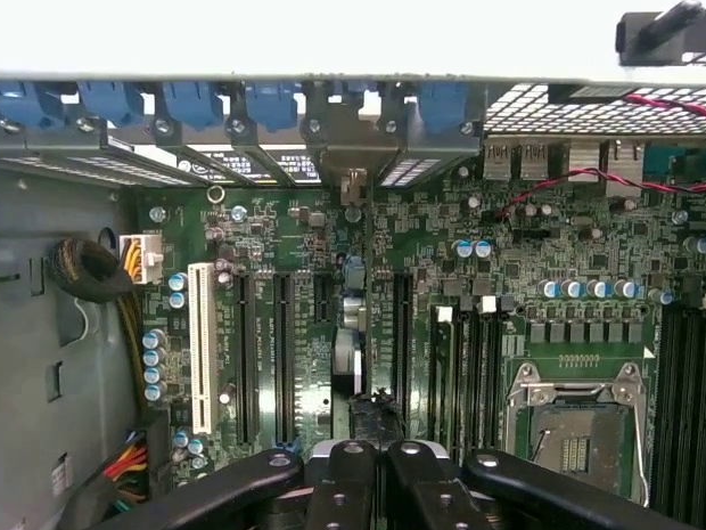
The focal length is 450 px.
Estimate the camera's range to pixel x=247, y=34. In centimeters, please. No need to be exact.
The z-distance from the camera to pixel x=247, y=34 is 8 centimetres.
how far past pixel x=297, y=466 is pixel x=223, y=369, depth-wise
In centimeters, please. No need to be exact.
Compared with pixel x=297, y=466, pixel x=223, y=369 is farther from the lens by 14 centimetres.
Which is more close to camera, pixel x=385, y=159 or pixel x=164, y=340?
Between pixel x=385, y=159 and pixel x=164, y=340, the one more in the foreground is pixel x=385, y=159.
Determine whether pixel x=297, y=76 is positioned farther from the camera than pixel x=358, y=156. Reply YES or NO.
NO
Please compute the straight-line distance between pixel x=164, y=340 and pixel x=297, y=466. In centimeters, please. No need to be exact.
Going straight from pixel x=164, y=340 to pixel x=297, y=466 covers 16 centimetres.
